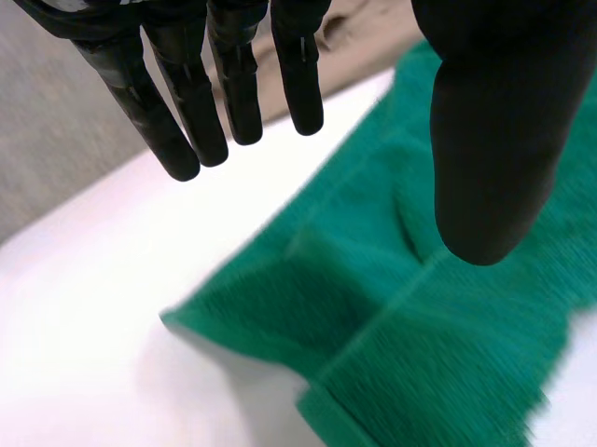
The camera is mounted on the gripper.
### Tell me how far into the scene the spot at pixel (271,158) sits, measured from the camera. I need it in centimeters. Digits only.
42

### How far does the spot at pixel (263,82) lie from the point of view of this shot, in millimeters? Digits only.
587

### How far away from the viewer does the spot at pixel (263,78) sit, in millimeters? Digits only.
594

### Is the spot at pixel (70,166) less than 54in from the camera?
yes

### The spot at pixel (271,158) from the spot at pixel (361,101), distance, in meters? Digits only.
0.13

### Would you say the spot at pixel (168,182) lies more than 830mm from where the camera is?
no

